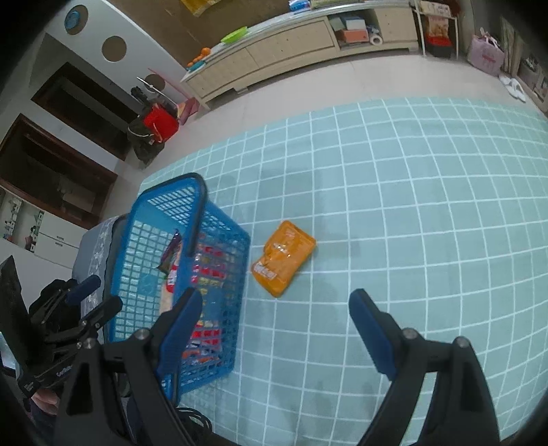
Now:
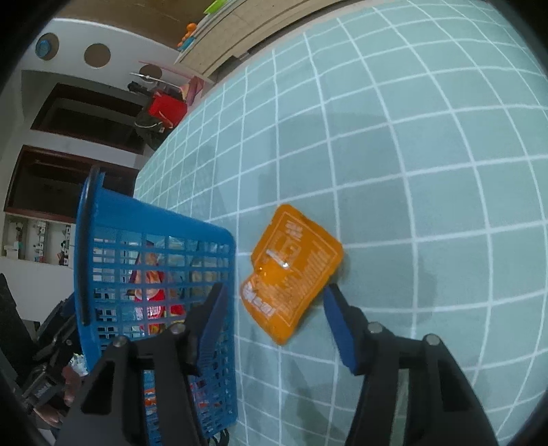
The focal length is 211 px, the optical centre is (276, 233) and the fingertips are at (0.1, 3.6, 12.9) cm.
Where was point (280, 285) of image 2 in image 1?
[280, 261]
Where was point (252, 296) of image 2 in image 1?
[261, 269]
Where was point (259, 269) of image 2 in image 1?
[269, 253]
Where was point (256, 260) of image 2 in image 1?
[267, 248]
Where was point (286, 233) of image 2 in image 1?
[285, 235]
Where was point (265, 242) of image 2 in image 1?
[273, 239]
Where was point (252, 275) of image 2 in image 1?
[262, 257]
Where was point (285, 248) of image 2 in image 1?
[284, 242]
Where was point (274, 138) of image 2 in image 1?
[281, 183]
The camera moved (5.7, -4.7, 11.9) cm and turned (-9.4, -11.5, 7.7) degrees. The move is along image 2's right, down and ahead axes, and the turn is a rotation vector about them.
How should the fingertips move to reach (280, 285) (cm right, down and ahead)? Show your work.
Match in image 1: (280, 261)
Lens distortion: small
Without the rotation = (280, 261) rotated by (9.4, 11.5, -7.7) degrees = (324, 223)
Shift in y = 223 − 285 = -62 px
Pixels from centre = 223 − 233 = -10 px
Depth = (focal length × move down − pixels from centre × move ahead) / shift = (211 × (-4.7) − (-10) × 11.9) / (-62) = (-991.7 − (-119)) / (-62) = -872.7 / (-62) = 14.1 cm
Right of the camera = (x − centre x) × depth / focal length = (280 − 276) × 14.1 / 211 = 0.3 cm
Down from the camera = (y − centre y) × depth / focal length = (285 − 233) × 14.1 / 211 = 3.5 cm
From the fingertips = (right, down, depth) − fingertips = (0.3, 3.5, 14.1) − (0.1, 3.6, 12.9) = (0.2, -0.1, 1.2) cm
Between the fingers? maybe
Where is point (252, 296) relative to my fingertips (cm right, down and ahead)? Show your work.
Match in image 1: (261, 269)
Lens distortion: small
Without the rotation = (261, 269) rotated by (9.4, 11.5, -7.7) degrees = (306, 233)
Shift in y = 233 − 296 = -63 px
Pixels from centre = 233 − 233 = 0 px
Depth = (focal length × move down − pixels from centre × move ahead) / shift = (211 × (-4.7) − 0 × 11.9) / (-63) = (-991.7 − 0) / (-63) = -991.7 / (-63) = 15.7 cm
Right of the camera ≈ -1.8 cm
Down from the camera ≈ 4.9 cm
From the fingertips = (right, down, depth) − fingertips = (-1.8, 4.9, 15.7) − (0.1, 3.6, 12.9) = (-1.9, 1.3, 2.8) cm
Between the fingers? no
